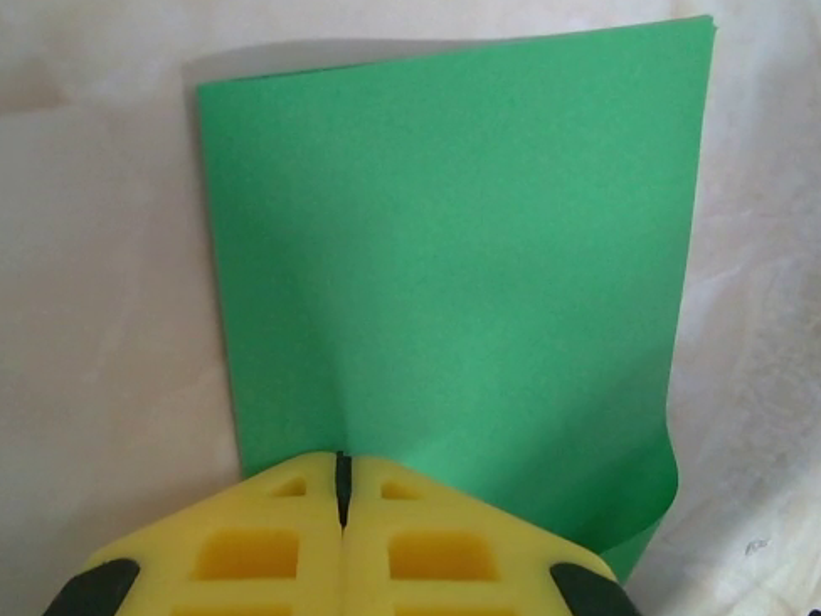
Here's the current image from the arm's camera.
Input: How far forward along the tool axis does the green paper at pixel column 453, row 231 sit relative to the gripper's fingertips (meters)?
Output: 0.017
Input: In end-effector terms, how much left/right and up/down until the tool tip points at the green paper (meters)? Count right and down as positive.
Output: [0.015, -0.033]
